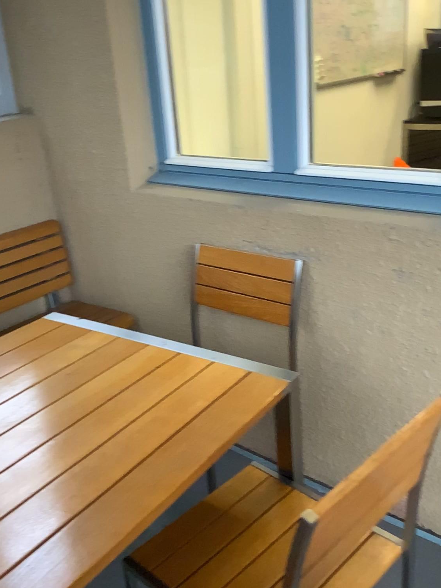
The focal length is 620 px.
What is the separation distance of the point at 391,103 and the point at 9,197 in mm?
2618

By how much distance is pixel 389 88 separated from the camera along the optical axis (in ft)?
13.2

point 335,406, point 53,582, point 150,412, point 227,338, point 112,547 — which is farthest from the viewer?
point 227,338

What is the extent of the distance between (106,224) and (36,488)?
1580mm

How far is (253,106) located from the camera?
122 inches

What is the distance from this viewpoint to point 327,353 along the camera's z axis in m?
2.05

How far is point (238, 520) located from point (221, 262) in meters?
0.91

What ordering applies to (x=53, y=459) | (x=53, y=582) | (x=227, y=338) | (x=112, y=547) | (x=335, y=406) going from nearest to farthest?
(x=53, y=582)
(x=112, y=547)
(x=53, y=459)
(x=335, y=406)
(x=227, y=338)

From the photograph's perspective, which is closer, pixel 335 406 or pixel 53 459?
pixel 53 459

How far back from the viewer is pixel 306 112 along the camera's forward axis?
79.8 inches

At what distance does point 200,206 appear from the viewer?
7.34 feet

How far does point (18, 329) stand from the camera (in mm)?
1889

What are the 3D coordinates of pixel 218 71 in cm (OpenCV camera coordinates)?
(-1, -102, 282)

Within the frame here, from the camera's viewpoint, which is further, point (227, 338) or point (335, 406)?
point (227, 338)

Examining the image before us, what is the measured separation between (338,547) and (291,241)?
1.12m

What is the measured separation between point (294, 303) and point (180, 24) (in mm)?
1388

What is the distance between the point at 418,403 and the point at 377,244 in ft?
1.65

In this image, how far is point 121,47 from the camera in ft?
7.44

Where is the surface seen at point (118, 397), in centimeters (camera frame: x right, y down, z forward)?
(-24, 24, 148)

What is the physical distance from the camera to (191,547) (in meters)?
1.41

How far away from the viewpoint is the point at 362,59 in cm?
377

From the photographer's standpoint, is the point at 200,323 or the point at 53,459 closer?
the point at 53,459

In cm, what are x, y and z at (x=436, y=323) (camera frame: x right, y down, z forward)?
(60, 8, 177)
